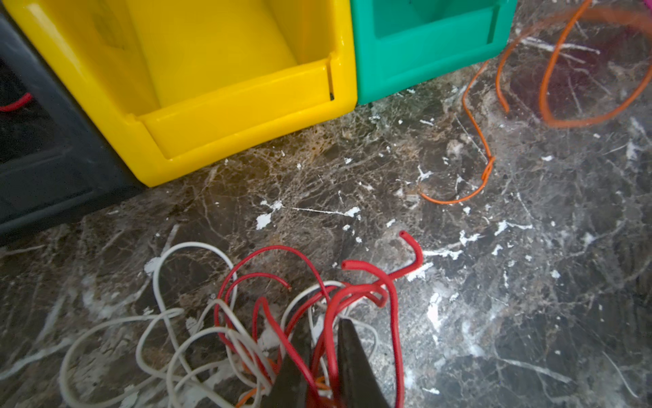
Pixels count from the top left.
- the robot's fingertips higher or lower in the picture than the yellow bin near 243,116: Lower.
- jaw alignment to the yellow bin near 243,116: Left: 1.6 inches, then up: 2.9 inches.
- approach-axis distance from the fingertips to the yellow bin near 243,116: 2.3 inches.
